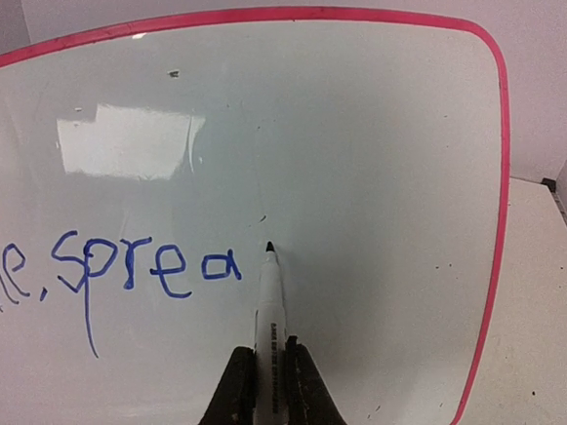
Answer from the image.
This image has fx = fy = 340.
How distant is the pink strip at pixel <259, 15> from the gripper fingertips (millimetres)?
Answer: 127 millimetres, roughly.
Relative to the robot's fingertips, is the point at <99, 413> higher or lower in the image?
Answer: The point at <99, 413> is lower in the image.
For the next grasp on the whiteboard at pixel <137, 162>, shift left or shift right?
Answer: From what I can see, left.
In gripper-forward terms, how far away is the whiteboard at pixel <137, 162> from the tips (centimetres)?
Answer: Close to 5.9 centimetres.
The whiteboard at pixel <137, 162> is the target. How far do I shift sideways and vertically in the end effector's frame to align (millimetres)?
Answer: Move 55 millimetres to the left and 41 millimetres up.
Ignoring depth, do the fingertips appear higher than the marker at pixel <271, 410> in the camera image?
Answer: Yes.
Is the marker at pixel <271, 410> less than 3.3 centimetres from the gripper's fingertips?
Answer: yes
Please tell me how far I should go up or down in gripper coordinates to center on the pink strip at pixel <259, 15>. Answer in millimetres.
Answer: In the gripper frame, the vertical correction needed to align with the pink strip at pixel <259, 15> is 97 millimetres up.
